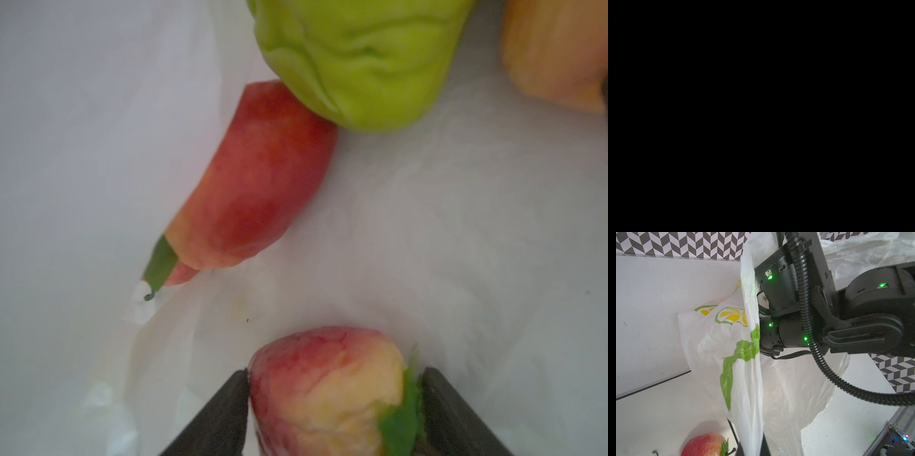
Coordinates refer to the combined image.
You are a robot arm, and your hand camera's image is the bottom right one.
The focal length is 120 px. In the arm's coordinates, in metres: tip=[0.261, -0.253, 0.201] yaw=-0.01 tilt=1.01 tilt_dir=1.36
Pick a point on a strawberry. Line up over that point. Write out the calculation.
Strawberry: at (706, 444)
Going straight down, the gripper lands at: (720, 429)
Gap right in the image ~ -0.026 m
Gap up in the image ~ -0.018 m
Image right, in the arm's axes = (cos(yaw), sin(yaw)) = (cos(-0.01), sin(-0.01)) = (1.000, -0.010)
Image up, in the arm's axes = (-sin(yaw), cos(yaw)) = (0.010, 1.000)
Move = gap right * image right + gap up * image up = -0.026 * (1.000, -0.010) + (-0.018) * (0.010, 1.000) = (-0.026, -0.018) m
Goal = tip + move = (0.261, -0.253) + (-0.026, -0.018) = (0.235, -0.271) m
Distance to move = sqrt((-0.026)**2 + (-0.018)**2) = 0.032 m
Already lined up (within 0.02 m)? 0.032 >= 0.02, so no
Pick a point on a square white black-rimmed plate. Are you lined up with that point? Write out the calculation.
Square white black-rimmed plate: at (634, 416)
Going straight down, the gripper lands at: (720, 429)
Gap right in the image ~ -0.150 m
Gap up in the image ~ 0.019 m
Image right, in the arm's axes = (cos(yaw), sin(yaw)) = (cos(-0.01), sin(-0.01)) = (1.000, -0.010)
Image up, in the arm's axes = (-sin(yaw), cos(yaw)) = (0.010, 1.000)
Move = gap right * image right + gap up * image up = -0.150 * (1.000, -0.010) + 0.019 * (0.010, 1.000) = (-0.150, 0.021) m
Goal = tip + move = (0.261, -0.253) + (-0.150, 0.021) = (0.111, -0.232) m
Distance to move = sqrt((-0.150)**2 + 0.021**2) = 0.151 m
Lined up (within 0.02 m)? 0.151 >= 0.02, so no
